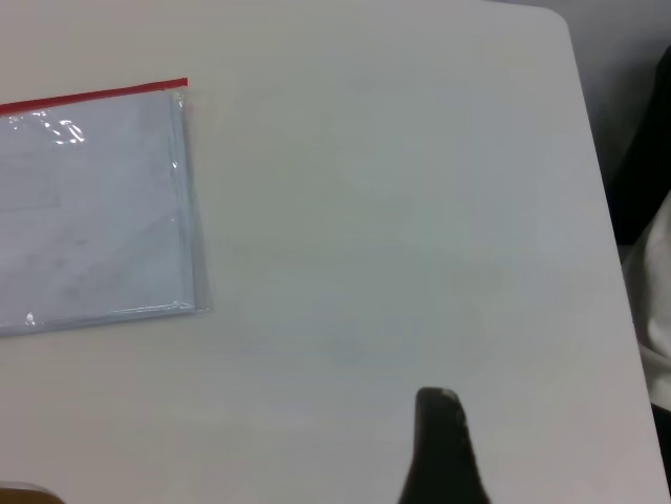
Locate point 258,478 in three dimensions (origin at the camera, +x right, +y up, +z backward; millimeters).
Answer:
(-49, -153, -444)

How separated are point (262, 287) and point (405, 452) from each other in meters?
0.170

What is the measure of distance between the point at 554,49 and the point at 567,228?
23.5cm

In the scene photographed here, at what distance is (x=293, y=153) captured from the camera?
1.948 ft

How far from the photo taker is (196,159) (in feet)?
1.905

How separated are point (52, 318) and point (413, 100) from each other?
389 millimetres

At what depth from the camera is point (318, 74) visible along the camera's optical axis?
25.54 inches

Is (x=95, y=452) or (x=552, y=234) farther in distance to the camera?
(x=552, y=234)

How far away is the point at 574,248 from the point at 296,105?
29.1cm

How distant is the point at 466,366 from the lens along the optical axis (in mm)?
499

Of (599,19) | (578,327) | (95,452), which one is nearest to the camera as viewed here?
(95,452)

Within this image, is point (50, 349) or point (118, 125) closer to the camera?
point (50, 349)

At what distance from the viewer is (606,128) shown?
91.5cm

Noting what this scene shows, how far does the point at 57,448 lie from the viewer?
17.44 inches

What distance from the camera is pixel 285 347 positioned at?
49.5 cm

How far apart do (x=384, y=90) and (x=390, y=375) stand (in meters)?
0.301

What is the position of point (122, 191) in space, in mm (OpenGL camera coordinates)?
(-180, 57, -555)

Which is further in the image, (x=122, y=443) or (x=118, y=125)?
(x=118, y=125)

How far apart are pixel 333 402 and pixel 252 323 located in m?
0.089

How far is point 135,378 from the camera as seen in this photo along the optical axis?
0.473 m

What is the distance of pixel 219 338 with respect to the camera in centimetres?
49.4

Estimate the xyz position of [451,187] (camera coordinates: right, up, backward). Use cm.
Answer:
(11.2, 6.5, -58.9)

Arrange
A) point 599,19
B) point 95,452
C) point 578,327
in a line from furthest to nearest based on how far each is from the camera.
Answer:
point 599,19 > point 578,327 > point 95,452
